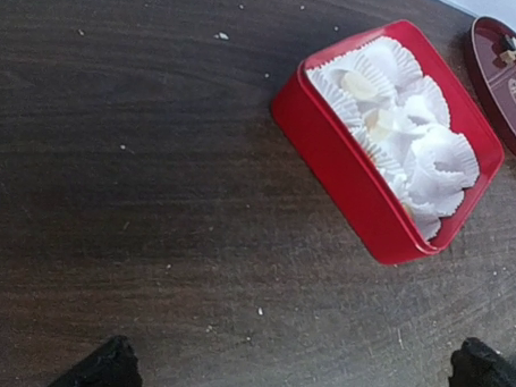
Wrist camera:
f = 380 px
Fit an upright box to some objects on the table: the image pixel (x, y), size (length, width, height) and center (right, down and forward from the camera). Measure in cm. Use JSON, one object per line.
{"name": "red rectangular box", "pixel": [349, 177], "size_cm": [20.8, 19.8, 5.4], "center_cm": [13.3, -5.8, 33.5]}

